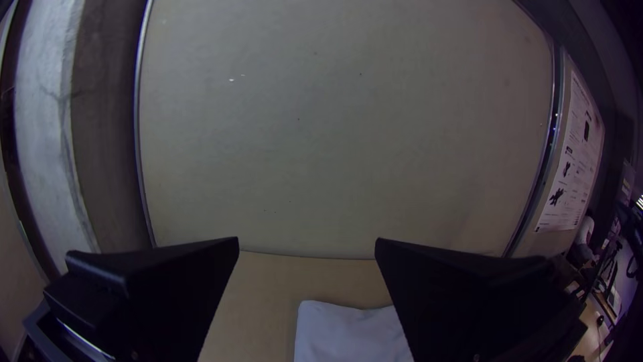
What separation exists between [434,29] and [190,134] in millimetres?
729

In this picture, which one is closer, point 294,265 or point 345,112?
point 345,112

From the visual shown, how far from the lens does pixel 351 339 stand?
42.0cm

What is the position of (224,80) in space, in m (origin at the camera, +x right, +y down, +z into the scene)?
(-0.198, -0.250, 0.494)

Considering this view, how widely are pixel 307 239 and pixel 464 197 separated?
1.748ft

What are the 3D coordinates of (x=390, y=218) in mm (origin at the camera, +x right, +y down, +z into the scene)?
(243, 101, 644)

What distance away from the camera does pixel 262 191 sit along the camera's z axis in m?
0.602

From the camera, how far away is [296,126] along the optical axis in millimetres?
551

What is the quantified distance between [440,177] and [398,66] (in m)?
0.343

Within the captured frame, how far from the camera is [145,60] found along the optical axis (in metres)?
0.443

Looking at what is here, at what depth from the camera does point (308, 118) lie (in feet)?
1.791

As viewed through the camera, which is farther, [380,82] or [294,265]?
[294,265]

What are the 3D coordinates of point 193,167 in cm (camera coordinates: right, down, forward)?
(-30.3, -4.4, 56.9)

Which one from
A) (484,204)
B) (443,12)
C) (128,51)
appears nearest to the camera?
(128,51)

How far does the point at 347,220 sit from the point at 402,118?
31.9 cm

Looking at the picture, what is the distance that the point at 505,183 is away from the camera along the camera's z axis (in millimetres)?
631

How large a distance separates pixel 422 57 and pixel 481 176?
434 millimetres

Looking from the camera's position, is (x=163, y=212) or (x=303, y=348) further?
(x=163, y=212)

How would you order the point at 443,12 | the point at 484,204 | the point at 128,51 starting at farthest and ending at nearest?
1. the point at 484,204
2. the point at 443,12
3. the point at 128,51

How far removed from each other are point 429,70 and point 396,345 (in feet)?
2.286

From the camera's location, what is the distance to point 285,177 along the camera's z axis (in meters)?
0.593

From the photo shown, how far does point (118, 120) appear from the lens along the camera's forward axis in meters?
0.423

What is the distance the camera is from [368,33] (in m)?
0.477
